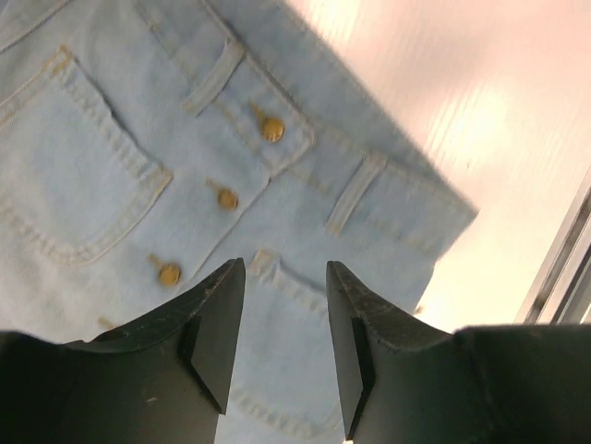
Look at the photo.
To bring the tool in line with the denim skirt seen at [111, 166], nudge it left.
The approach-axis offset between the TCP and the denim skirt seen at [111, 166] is 12 cm.
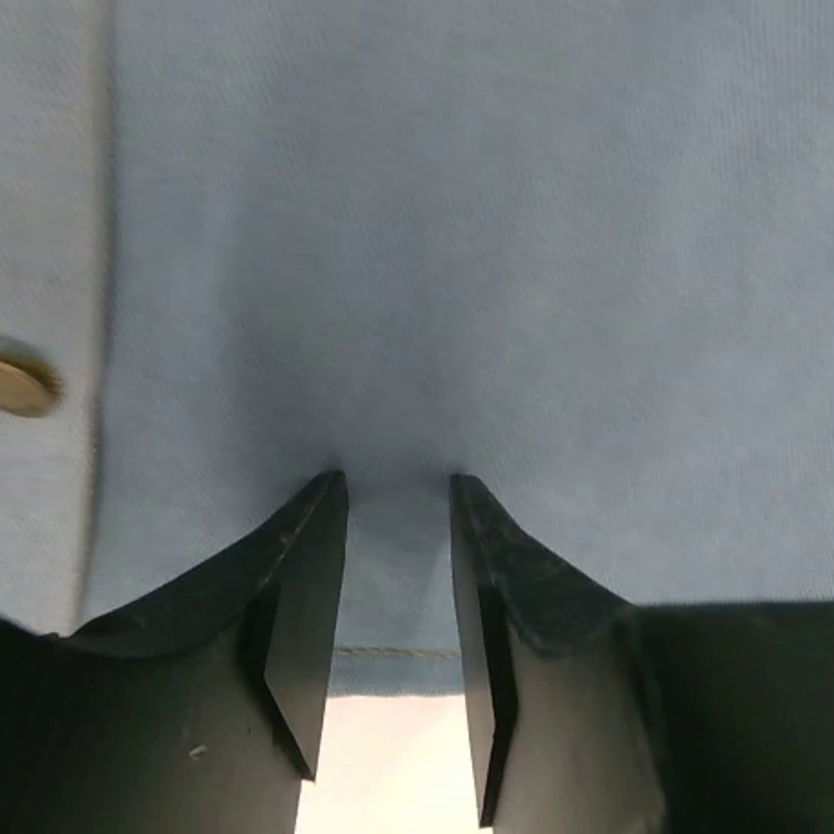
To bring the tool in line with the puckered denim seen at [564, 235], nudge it right.
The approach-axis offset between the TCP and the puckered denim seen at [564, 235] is 2 cm.
